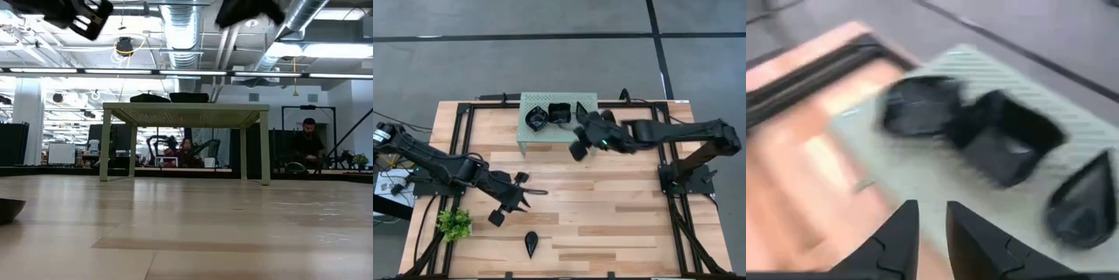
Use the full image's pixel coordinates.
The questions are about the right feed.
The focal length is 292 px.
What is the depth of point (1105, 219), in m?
0.23
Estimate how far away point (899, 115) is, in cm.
31.0
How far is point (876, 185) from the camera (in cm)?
46.1
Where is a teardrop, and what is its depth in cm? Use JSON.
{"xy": [1083, 208], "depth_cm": 23.0}
